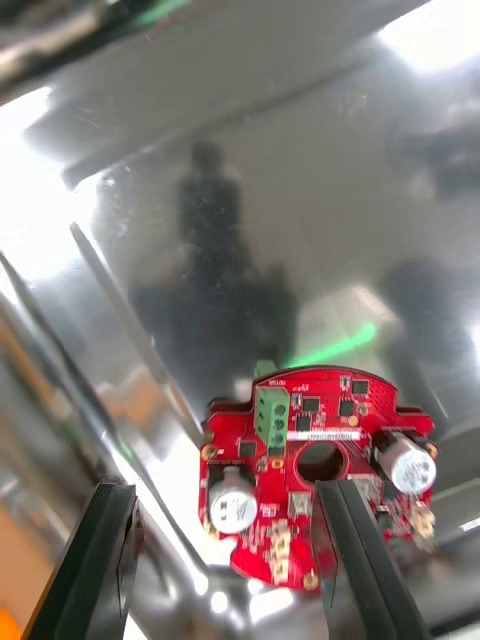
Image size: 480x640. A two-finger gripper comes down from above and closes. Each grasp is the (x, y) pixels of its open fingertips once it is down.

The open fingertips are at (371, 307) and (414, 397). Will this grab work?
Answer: No

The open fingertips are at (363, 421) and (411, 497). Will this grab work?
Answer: Yes

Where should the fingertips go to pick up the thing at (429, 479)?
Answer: [[383, 405], [421, 495]]

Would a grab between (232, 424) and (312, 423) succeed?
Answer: Yes

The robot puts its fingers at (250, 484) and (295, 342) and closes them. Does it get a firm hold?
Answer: No

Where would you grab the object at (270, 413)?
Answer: [[228, 414], [315, 415]]

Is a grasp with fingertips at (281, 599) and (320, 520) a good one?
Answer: No

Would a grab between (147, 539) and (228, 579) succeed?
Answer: No

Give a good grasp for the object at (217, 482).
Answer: [[177, 488], [283, 494]]

